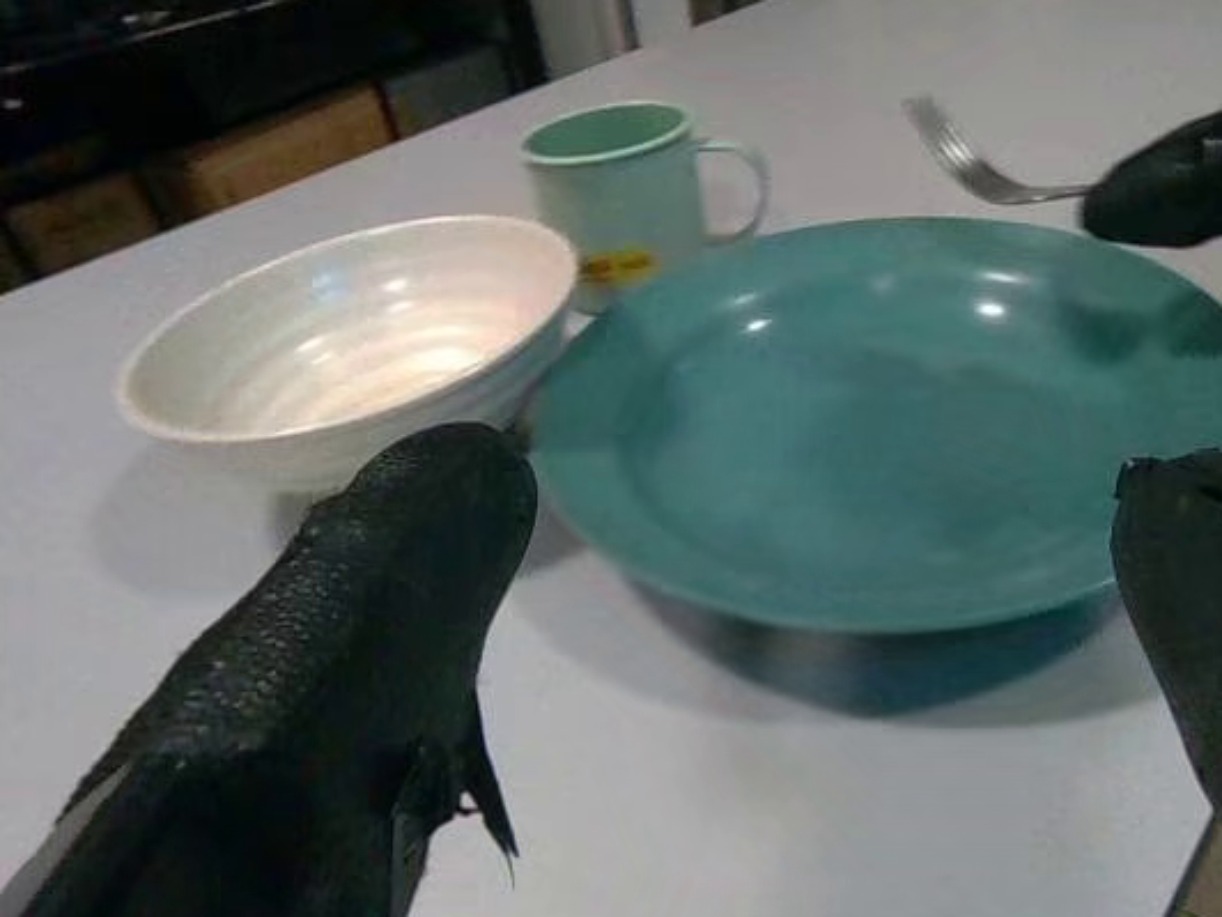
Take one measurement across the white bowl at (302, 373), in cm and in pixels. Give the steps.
Actual span: about 13.7 cm
Edge pixels: (147, 433), (574, 270)
Span in the image = sqrt((574 - 147)^2 + (433 - 270)^2) = 457 px
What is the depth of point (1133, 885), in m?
0.186
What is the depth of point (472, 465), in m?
0.087
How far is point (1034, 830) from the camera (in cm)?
19.8
